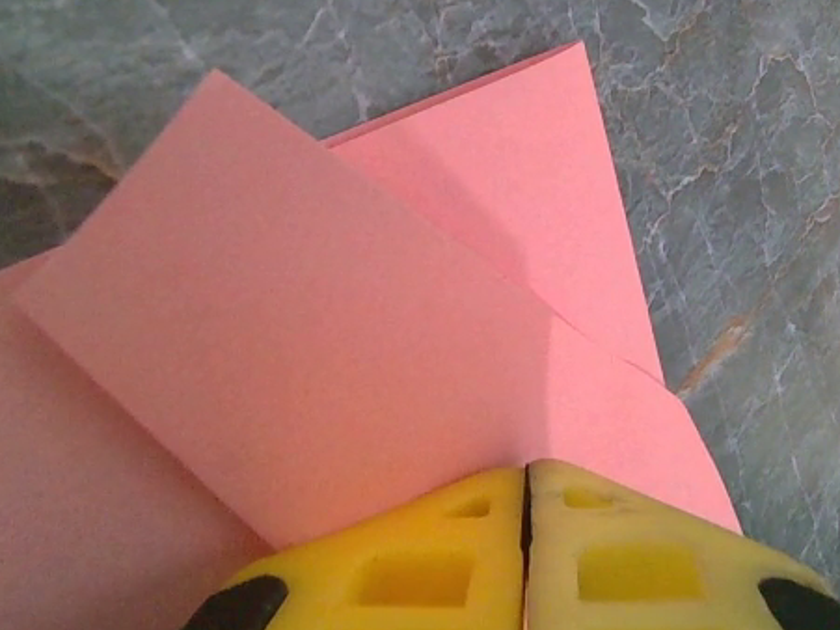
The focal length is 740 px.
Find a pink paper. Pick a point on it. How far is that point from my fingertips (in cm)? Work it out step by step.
Where the fingertips would meet: at (522, 502), depth ≈ 9.4 cm
Pink paper: at (317, 349), depth ≈ 7.3 cm
Ahead = object depth - fingertip depth = 7.3 - 9.4 = -2.1 cm
Right of the fingertips ≈ -2.1 cm
Down from the fingertips ≈ -2.3 cm
Straight-line distance = sqrt(ahead^2 + right^2 + down^2) = sqrt((-2.1)^2 + (-2.1)^2 + (-2.3)^2) = 3.8 cm
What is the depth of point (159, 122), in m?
0.066
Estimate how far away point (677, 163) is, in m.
0.120
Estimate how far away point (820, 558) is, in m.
0.168
